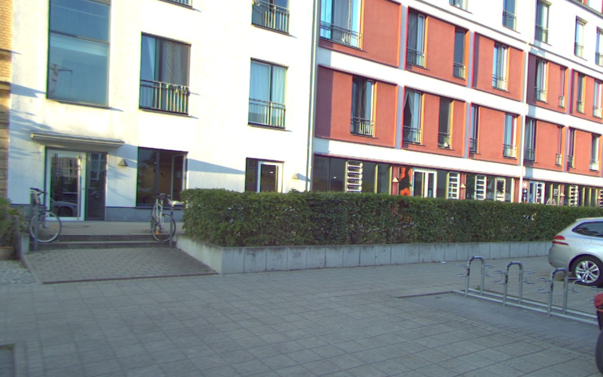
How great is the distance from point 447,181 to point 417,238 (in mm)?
12773

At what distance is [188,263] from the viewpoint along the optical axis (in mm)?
9021

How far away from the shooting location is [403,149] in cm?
2100

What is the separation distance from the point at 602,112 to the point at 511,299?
3079 cm

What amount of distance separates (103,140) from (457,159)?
17196 mm

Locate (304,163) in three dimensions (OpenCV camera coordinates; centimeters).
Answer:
(11, -96, 1793)

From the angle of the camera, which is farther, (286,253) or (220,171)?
(220,171)

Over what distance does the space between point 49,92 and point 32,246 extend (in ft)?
18.8

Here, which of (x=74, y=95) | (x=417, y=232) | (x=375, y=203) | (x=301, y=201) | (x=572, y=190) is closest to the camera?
(x=301, y=201)

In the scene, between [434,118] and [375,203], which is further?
[434,118]

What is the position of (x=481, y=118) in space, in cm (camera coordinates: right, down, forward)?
(963, -361, 2423)

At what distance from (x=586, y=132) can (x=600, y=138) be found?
8.78 ft

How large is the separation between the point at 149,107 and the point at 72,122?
2.36 meters

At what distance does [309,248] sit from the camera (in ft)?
31.7

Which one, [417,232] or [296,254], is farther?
[417,232]

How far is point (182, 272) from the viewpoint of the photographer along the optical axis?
8252 mm

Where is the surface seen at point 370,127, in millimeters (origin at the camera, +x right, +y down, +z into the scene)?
(3035, -2611, 19959)

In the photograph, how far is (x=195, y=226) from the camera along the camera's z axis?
10.0 meters

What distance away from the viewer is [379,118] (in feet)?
66.0

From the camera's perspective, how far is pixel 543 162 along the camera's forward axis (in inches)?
1091

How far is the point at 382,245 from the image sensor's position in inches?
428

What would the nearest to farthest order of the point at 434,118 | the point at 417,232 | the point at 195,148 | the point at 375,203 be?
1. the point at 375,203
2. the point at 417,232
3. the point at 195,148
4. the point at 434,118

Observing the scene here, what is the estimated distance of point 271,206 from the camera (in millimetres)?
9290
